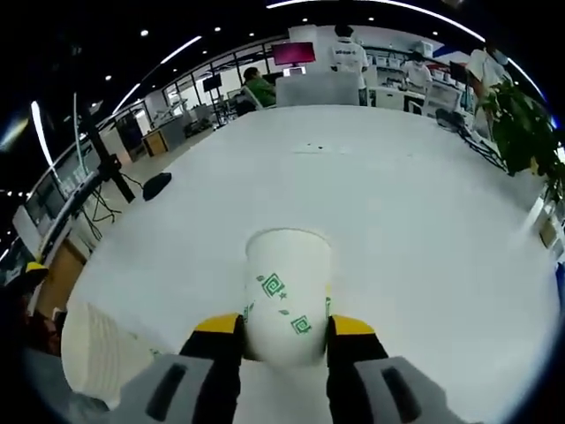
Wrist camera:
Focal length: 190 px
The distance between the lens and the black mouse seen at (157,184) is 393 millimeters.
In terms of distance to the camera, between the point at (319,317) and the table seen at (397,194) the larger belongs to the table seen at (397,194).
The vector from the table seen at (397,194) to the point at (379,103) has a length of 2508 millimeters.
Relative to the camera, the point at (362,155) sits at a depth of 331 millimeters.
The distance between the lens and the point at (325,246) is 127 millimeters.
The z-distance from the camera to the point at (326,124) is 506 millimeters.
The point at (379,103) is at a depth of 1815 millimeters.
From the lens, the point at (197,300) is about 176 millimeters away.
